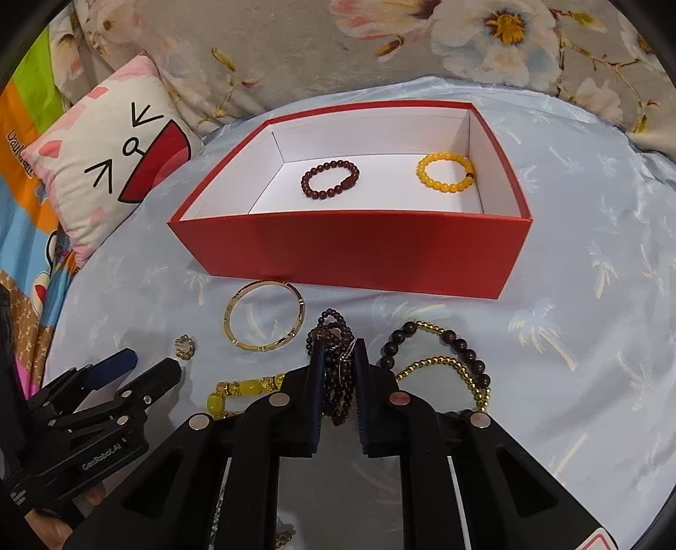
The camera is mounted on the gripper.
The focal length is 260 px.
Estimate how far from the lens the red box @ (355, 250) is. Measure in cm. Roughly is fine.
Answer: 14 centimeters
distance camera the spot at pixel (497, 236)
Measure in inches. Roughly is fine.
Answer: 4 inches
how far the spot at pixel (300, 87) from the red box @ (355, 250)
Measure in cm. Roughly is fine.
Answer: 42 centimeters
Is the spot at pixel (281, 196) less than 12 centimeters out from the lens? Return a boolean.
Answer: False
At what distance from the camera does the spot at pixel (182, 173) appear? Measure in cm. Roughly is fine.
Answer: 39 centimeters
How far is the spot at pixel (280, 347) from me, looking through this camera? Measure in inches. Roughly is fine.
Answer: 6 inches
